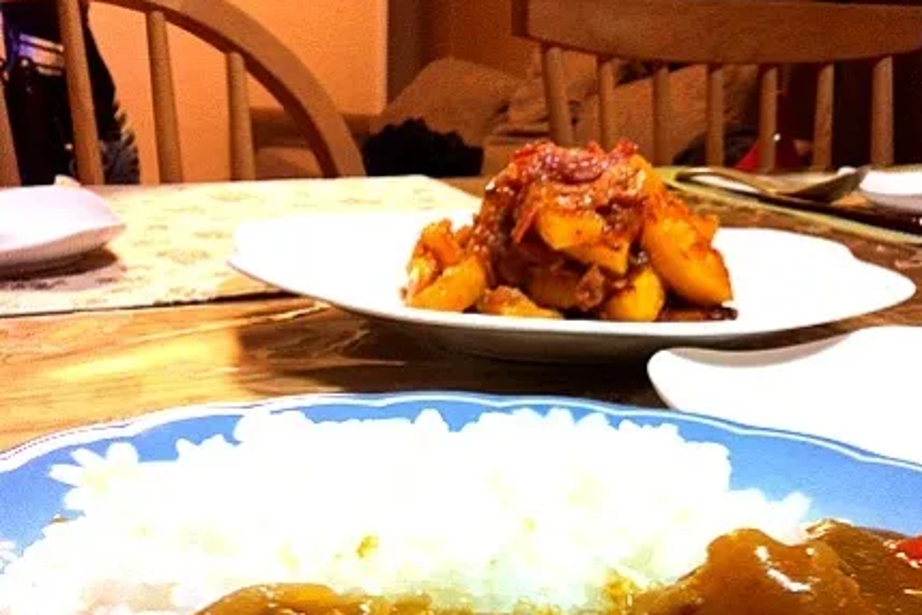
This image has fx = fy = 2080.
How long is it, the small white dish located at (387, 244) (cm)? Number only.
27.3

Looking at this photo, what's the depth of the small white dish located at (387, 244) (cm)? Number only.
86.6

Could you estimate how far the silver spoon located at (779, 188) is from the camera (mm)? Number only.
1115

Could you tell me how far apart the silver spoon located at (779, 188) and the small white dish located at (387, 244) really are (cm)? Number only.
32.4

